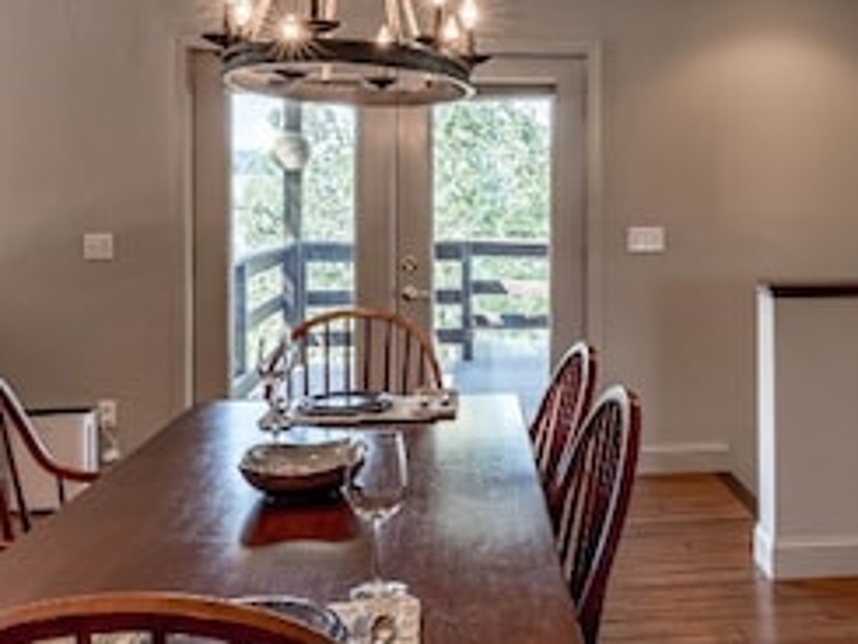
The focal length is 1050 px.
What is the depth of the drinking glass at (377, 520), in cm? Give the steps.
Endpoints: (379, 431), (379, 588)
Physical size: about 25.1 cm
Size in pixels = 588 - 431 = 157 px
Depth = focal length * physical size / size in pixels = 1050 * 25.1 / 157 = 167.9 cm
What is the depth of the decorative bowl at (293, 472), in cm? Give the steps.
Endpoints: (238, 467), (363, 465)
Physical size: about 24.4 cm
Size in pixels = sqrt((363 - 238)^2 + (467 - 465)^2) = 125 px
Depth = focal length * physical size / size in pixels = 1050 * 24.4 / 125 = 205.0 cm
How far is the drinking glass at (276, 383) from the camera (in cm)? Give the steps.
Endpoints: (277, 340), (276, 434)
Physical size: about 25.2 cm
Size in pixels = sqrt((277 - 276)^2 + (434 - 340)^2) = 94 px
Depth = focal length * physical size / size in pixels = 1050 * 25.2 / 94 = 281.5 cm
